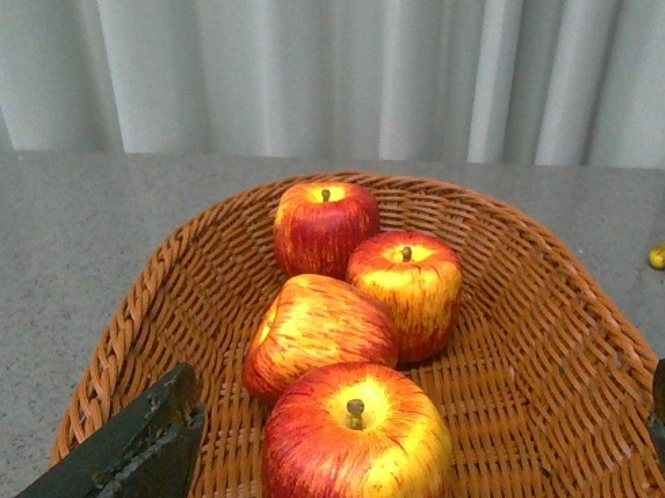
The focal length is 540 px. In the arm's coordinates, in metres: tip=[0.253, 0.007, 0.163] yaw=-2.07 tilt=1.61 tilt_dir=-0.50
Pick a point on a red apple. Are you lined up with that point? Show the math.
Red apple: at (409, 270)
Where the gripper would land if it went straight down: below the image
Gap right in the image ≈ 0.017 m
Gap up in the image ≈ 0.169 m
Image right, in the arm's axes = (cos(yaw), sin(yaw)) = (cos(-2.07), sin(-2.07)) = (-0.479, -0.878)
Image up, in the arm's axes = (-sin(yaw), cos(yaw)) = (0.878, -0.479)
Move = gap right · image right + gap up · image up = 0.017 · (-0.479, -0.878) + 0.169 · (0.878, -0.479) = (0.140, -0.096) m
New position = tip + move = (0.253, 0.007) + (0.140, -0.096) = (0.393, -0.089) m
Distance to move = √(0.140² + (-0.096)²) = 0.170 m
Lined up (within 0.02 m)? 0.170 ≥ 0.02, so no
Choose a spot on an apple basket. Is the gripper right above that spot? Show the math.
Apple basket: at (538, 383)
Where the gripper would land if it went straight down: below the image
Gap right in the image ≈ 0.085 m
Gap up in the image ≈ 0.140 m
Image right, in the arm's axes = (cos(yaw), sin(yaw)) = (cos(-2.07), sin(-2.07)) = (-0.479, -0.878)
Image up, in the arm's axes = (-sin(yaw), cos(yaw)) = (0.878, -0.479)
Move = gap right · image right + gap up · image up = 0.085 · (-0.479, -0.878) + 0.140 · (0.878, -0.479) = (0.082, -0.142) m
New position = tip + move = (0.253, 0.007) + (0.082, -0.142) = (0.335, -0.135) m
Distance to move = √(0.082² + (-0.142)²) = 0.164 m
Lined up (within 0.02 m)? 0.164 ≥ 0.02, so no
